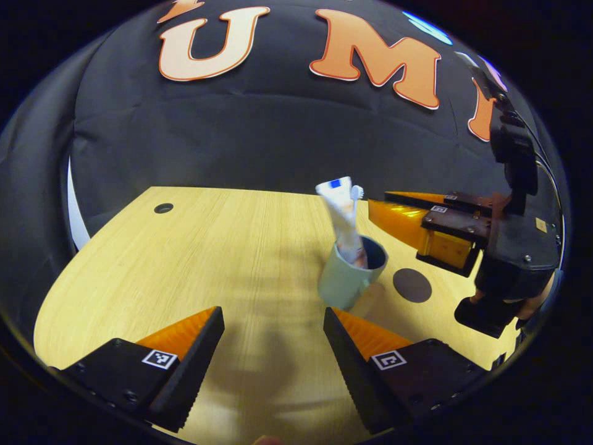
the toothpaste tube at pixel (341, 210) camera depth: 222 millimetres
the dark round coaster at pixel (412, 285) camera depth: 353 millimetres
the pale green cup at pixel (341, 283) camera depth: 256 millimetres
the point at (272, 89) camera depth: 382 millimetres
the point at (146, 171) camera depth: 497 millimetres
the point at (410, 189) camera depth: 608 millimetres
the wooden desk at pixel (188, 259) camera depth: 338 millimetres
